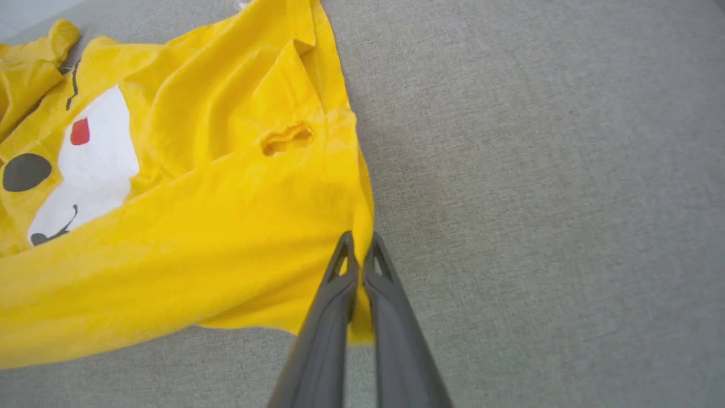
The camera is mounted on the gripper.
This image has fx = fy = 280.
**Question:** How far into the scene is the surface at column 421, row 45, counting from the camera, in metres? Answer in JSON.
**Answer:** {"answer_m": 0.181}

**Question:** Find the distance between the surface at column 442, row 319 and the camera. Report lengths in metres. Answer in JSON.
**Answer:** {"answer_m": 0.144}

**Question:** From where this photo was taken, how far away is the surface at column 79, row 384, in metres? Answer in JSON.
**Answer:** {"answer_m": 0.168}

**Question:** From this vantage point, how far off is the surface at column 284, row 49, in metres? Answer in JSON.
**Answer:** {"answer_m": 0.173}

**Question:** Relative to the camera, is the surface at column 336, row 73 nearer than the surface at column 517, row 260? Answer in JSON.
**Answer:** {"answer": false}

